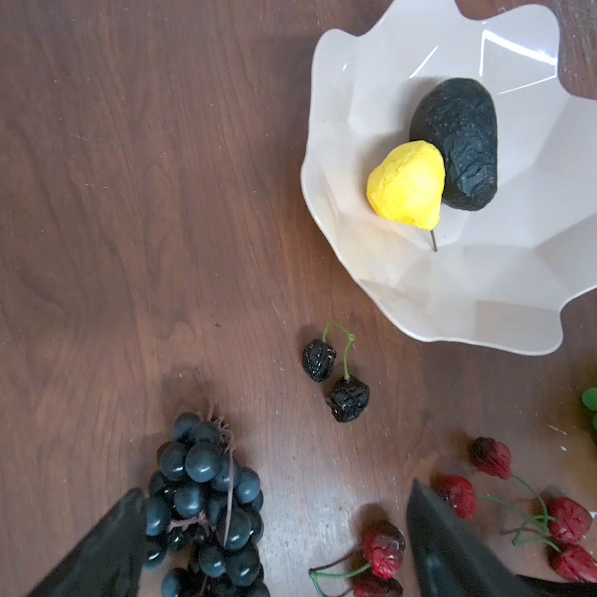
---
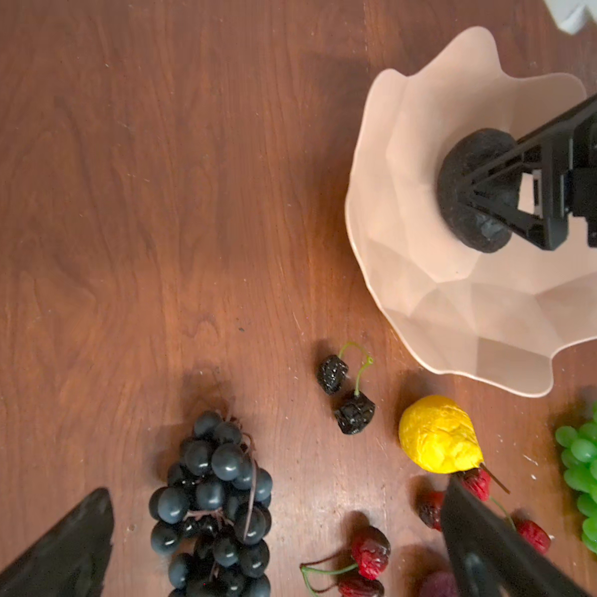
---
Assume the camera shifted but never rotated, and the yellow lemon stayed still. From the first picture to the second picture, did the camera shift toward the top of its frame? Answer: yes
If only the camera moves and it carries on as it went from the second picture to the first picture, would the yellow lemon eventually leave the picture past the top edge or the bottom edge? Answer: the top edge
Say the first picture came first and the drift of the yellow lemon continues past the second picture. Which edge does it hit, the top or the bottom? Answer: the bottom
